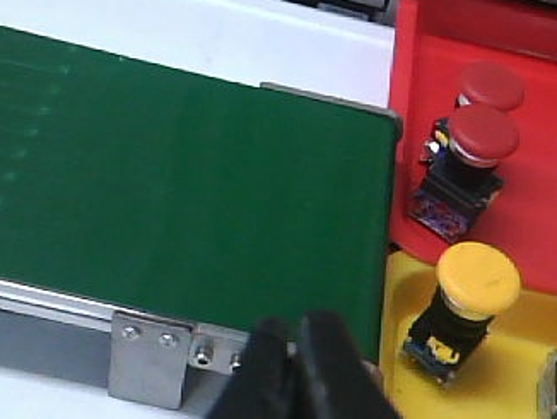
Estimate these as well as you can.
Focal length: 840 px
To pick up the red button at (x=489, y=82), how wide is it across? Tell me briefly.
Approximately 3.6cm.

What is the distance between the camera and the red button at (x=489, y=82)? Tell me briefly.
Around 46.6cm.

